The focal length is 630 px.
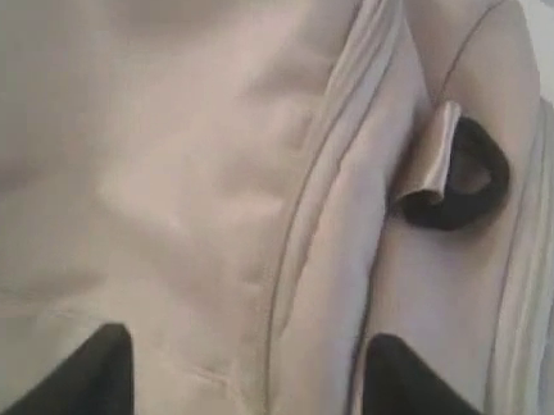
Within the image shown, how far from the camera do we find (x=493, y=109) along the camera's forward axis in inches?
9.61

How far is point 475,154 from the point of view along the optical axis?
230 millimetres

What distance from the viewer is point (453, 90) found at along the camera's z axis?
0.253 m

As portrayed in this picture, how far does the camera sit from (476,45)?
0.856ft

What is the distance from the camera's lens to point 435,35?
0.264 m

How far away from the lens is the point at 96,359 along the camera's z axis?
0.321 ft

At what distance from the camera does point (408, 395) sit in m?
0.095

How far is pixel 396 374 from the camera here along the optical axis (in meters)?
0.101

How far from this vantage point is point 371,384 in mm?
112
